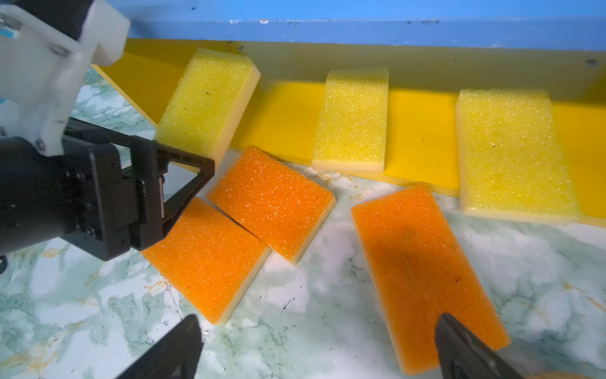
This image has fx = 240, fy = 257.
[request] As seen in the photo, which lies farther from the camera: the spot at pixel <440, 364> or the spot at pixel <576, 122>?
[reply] My answer is the spot at pixel <576, 122>.
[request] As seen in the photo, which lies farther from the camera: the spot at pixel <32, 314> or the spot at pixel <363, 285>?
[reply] My answer is the spot at pixel <32, 314>.
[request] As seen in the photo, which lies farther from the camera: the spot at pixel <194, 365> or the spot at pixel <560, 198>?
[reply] My answer is the spot at pixel <560, 198>.
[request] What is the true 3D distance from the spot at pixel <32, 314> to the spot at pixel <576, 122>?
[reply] Somewhere around 0.55m.
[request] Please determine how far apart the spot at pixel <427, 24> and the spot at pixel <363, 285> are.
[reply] approx 0.17m
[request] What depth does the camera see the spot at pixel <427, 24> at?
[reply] Close to 0.12m.
